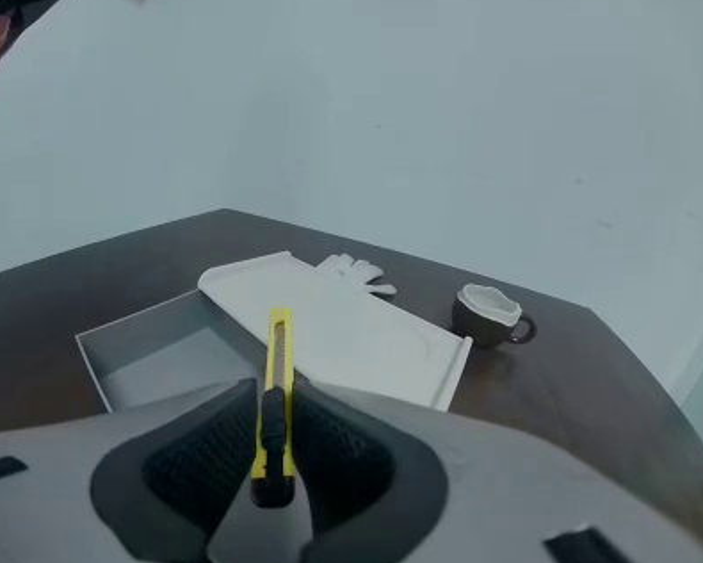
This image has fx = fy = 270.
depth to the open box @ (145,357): 219 millimeters
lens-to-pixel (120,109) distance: 635 millimeters
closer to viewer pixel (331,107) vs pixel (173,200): pixel (331,107)
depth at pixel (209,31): 572 millimeters
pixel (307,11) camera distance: 541 millimeters
